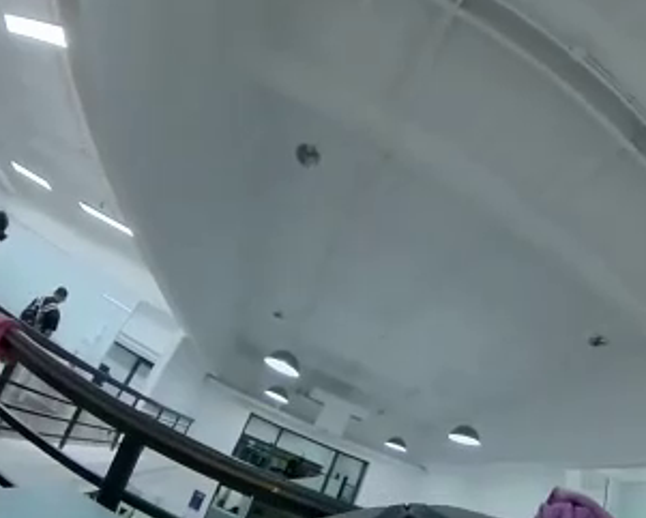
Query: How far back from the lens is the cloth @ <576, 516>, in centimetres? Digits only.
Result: 15
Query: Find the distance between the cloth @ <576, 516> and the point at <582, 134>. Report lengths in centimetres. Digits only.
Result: 257
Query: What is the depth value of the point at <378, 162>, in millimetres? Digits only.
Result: 2861
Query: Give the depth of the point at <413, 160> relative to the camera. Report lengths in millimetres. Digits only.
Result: 2690
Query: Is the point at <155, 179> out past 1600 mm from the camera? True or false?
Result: true
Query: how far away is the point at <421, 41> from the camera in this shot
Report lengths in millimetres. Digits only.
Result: 2088
